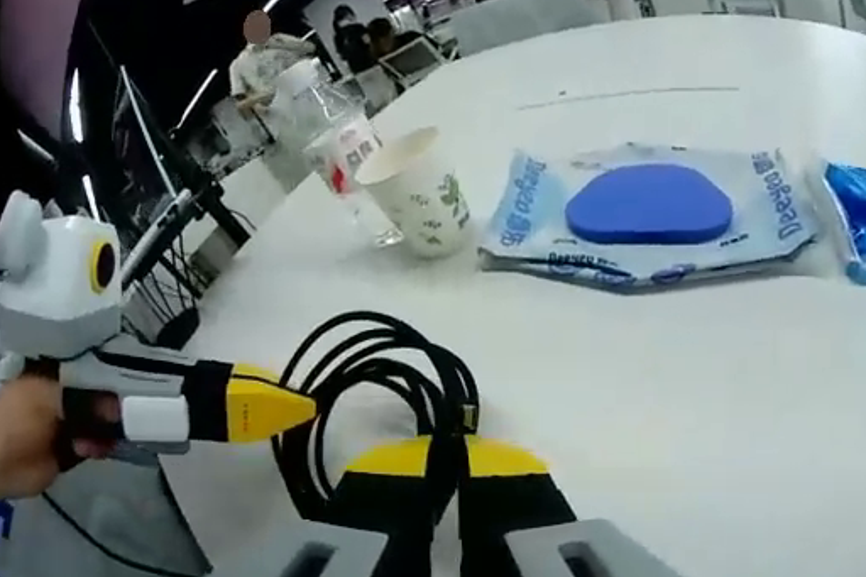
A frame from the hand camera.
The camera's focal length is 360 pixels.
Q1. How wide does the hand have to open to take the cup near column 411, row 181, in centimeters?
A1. 5 centimeters wide.

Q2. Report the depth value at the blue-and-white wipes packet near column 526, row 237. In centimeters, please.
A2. Roughly 23 centimeters from the viewpoint.

